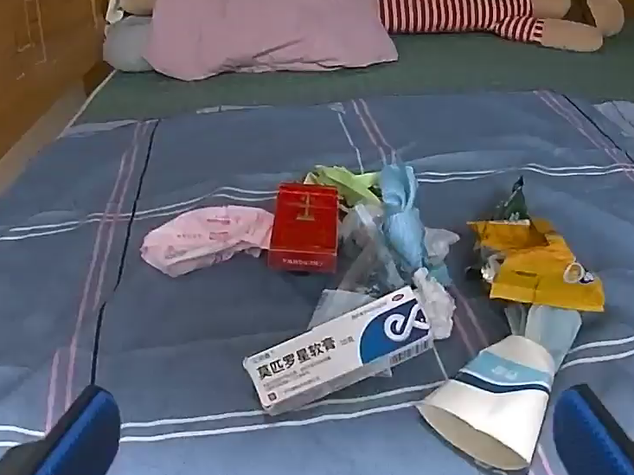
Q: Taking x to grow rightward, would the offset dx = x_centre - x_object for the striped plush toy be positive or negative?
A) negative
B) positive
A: A) negative
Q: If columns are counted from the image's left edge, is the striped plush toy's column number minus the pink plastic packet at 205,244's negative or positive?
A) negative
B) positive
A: B) positive
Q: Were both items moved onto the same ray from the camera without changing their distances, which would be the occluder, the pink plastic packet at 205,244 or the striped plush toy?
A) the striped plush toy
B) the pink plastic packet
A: B) the pink plastic packet
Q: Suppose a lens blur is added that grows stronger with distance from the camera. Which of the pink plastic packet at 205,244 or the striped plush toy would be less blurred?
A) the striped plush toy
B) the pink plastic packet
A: B) the pink plastic packet
